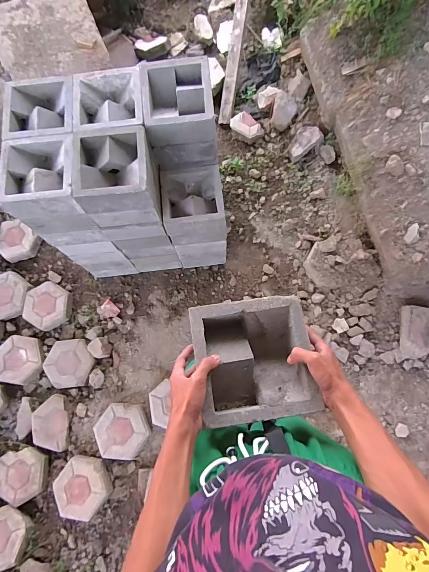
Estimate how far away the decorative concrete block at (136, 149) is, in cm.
94.6
